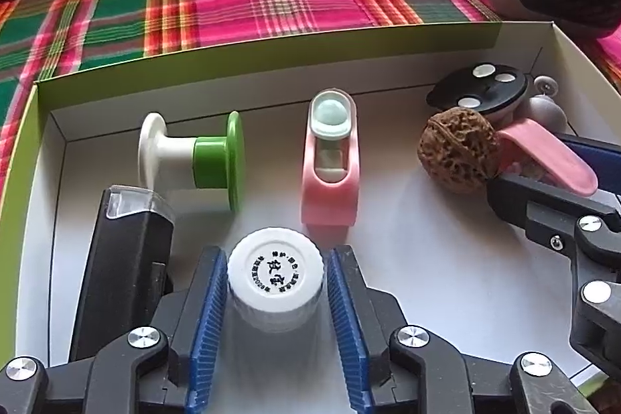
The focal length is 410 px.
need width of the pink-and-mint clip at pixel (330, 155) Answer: 0.7 in
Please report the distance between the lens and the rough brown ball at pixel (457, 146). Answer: 5.2 in
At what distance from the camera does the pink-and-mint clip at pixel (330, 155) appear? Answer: 5.3 in
